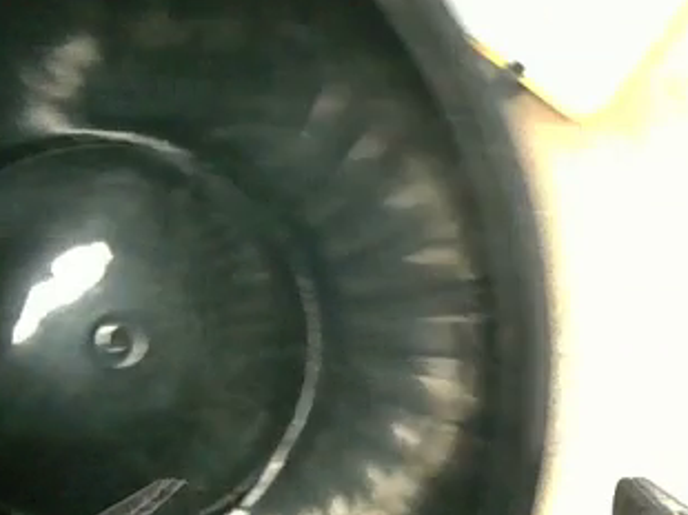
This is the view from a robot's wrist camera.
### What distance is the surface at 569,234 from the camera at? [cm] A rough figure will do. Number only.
58

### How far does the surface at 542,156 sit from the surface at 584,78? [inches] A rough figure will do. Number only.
2

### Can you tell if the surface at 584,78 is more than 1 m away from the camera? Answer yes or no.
no

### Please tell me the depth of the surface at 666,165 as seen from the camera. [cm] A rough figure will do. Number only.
61

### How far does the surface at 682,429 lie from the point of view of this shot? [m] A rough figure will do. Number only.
0.53

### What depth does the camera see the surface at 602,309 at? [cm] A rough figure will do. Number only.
56

